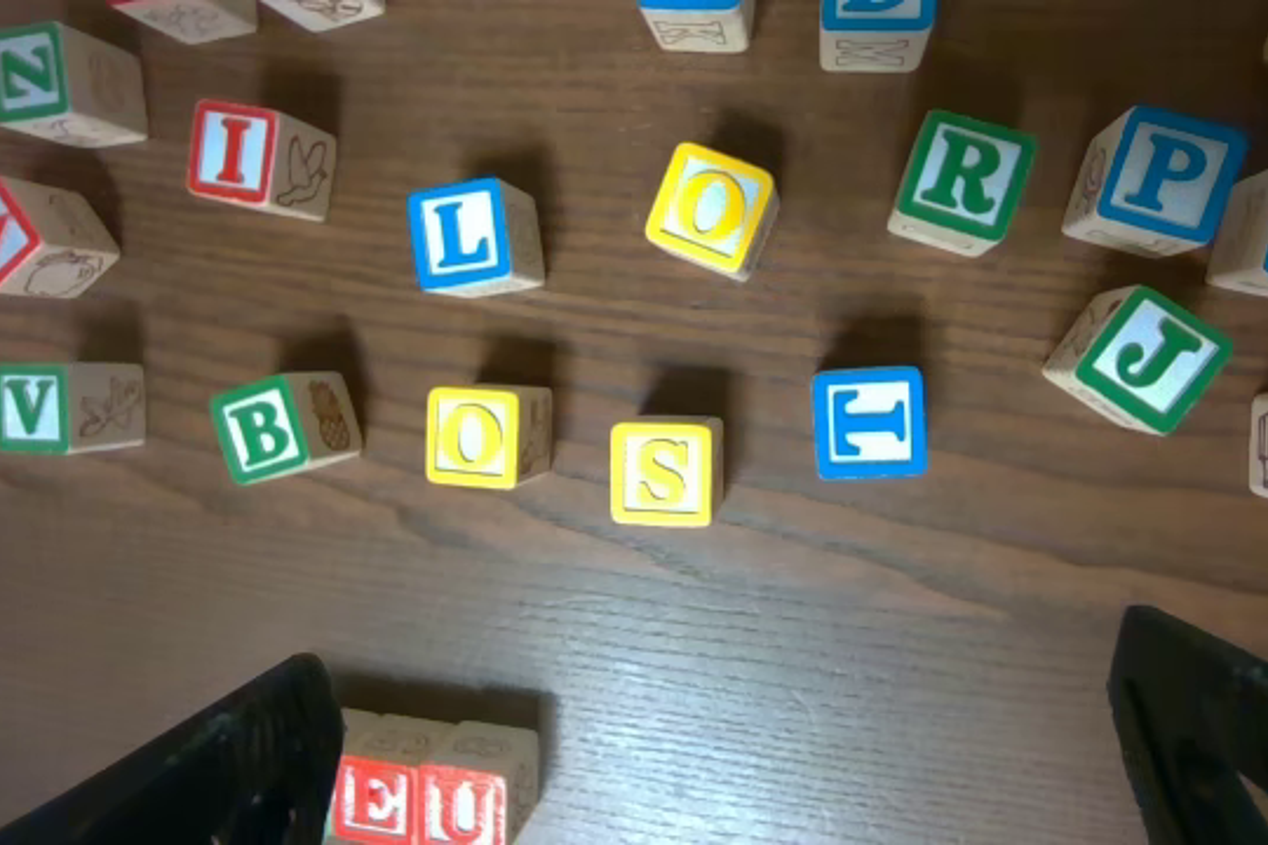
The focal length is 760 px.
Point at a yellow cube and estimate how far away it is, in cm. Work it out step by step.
Location: (715, 212)
Endpoints: (695, 261), (734, 160)
Apparent span = √((734 − 695)² + (261 − 160)²) = 108 px
Real span ≈ 3.0 cm
Depth = focal length × real span / apparent span = 760 × 3.0 / 108 = 21.1 cm
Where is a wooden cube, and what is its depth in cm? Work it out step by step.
Location: (66, 407)
Endpoints: (69, 364), (69, 454)
Apparent span = 454 − 364 = 90 px
Real span ≈ 3.0 cm
Depth = focal length × real span / apparent span = 760 × 3.0 / 90 = 25.3 cm
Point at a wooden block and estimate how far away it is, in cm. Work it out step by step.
Location: (1137, 362)
Endpoints: (1078, 319), (1197, 398)
Apparent span = √((1197 − 1078)² + (398 − 319)²) = 143 px
Real span ≈ 3.7 cm
Depth = focal length × real span / apparent span = 760 × 3.7 / 143 = 19.7 cm
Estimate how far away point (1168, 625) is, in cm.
8.5
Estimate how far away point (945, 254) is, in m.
0.235
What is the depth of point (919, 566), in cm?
24.4
